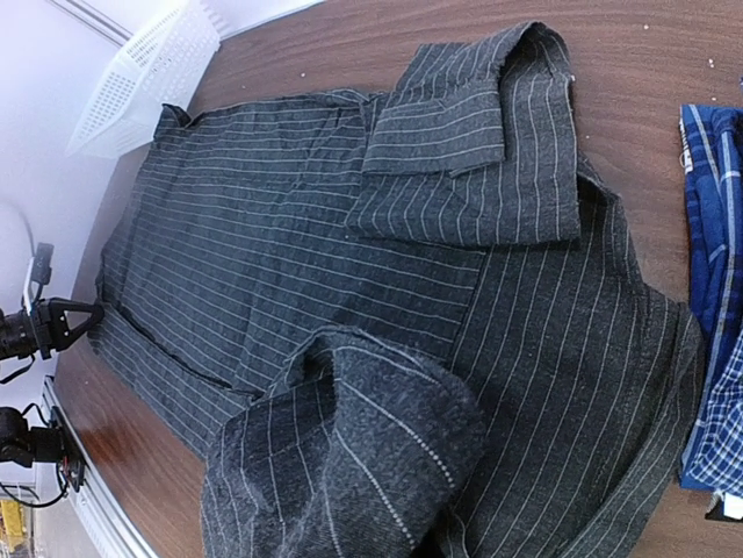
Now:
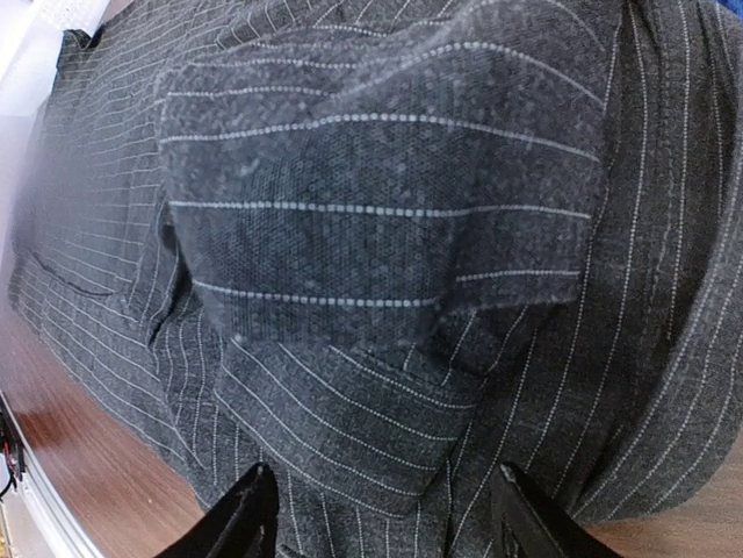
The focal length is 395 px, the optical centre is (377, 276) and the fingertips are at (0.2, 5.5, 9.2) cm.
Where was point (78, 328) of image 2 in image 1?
[187, 400]
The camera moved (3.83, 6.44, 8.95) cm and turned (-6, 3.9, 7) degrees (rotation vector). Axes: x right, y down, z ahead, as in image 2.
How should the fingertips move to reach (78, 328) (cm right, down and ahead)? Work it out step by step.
Match in image 1: (187, 400)
Lens distortion: too large to triangulate
Estimated depth: about 23.4 cm
Right of the camera: about -22.3 cm
Down from the camera: about 3.9 cm
From the fingertips = (right, down, depth) - fingertips = (-22.3, 3.9, 23.4) - (0.2, 5.5, 9.2) = (-22.5, -1.6, 14.2) cm
Between the fingers? no
